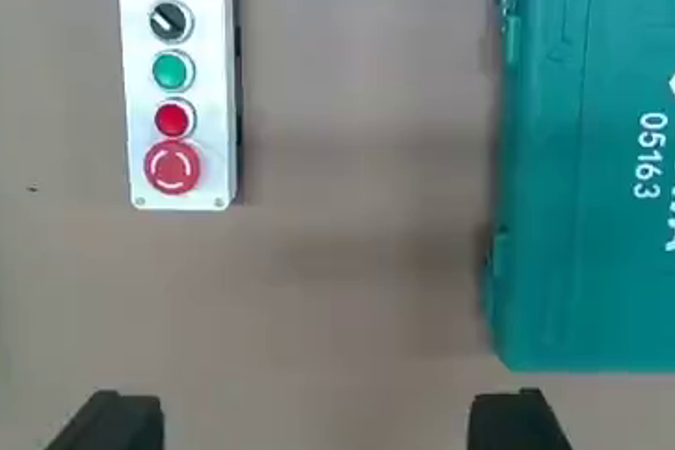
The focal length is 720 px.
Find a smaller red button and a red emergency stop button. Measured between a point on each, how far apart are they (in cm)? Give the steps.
Smaller red button: at (172, 119), depth ≈ 49.6 cm
Red emergency stop button: at (172, 162), depth ≈ 49.4 cm
Difference across the image ≈ 3.0 cm
Depth difference = 49.6 − 49.4 = 0.2 cm
Distance = √(difference across the image² + depth difference²) = √(3.0² + 0.2²) = 3.0 cm
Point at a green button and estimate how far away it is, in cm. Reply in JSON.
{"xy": [172, 67], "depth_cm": 48.9}
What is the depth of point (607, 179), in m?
0.509
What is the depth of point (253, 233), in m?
0.595
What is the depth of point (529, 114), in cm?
50.2
